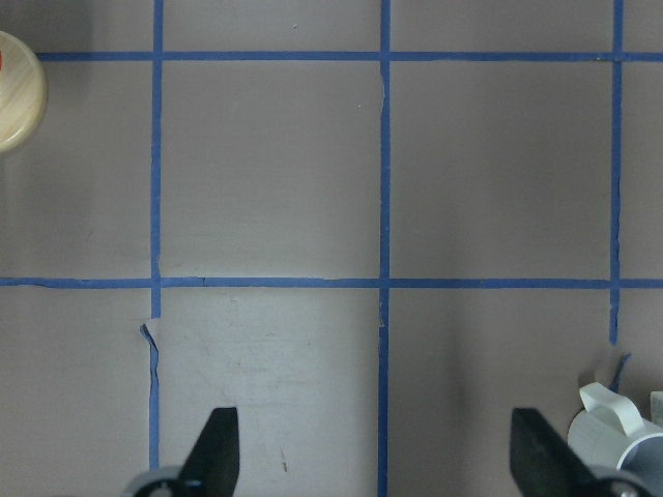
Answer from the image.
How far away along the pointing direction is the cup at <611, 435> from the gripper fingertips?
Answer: Approximately 25.9 cm
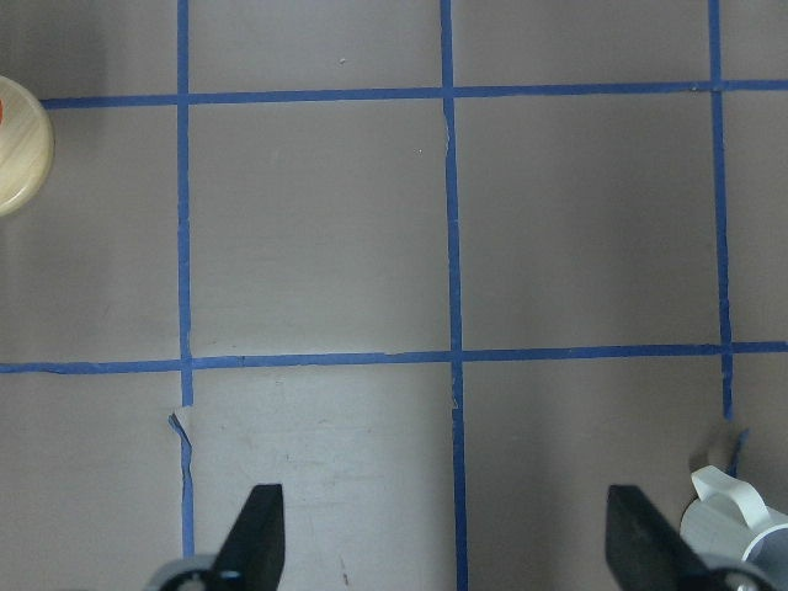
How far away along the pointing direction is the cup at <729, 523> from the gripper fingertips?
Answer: Approximately 26.4 cm
